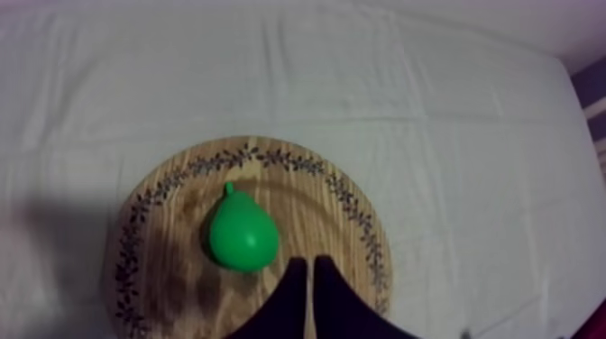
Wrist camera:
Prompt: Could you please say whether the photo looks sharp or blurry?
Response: Somewhat blurry

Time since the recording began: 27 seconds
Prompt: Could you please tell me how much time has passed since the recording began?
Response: 27 seconds

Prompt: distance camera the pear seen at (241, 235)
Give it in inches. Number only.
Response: 12.9

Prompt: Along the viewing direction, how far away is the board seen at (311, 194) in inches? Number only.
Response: 15.9

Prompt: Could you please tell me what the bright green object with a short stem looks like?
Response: A green pear

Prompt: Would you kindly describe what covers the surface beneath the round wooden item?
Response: The surface is covered with a pale, slightly creased cloth.

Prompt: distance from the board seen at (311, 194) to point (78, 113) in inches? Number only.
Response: 11.7

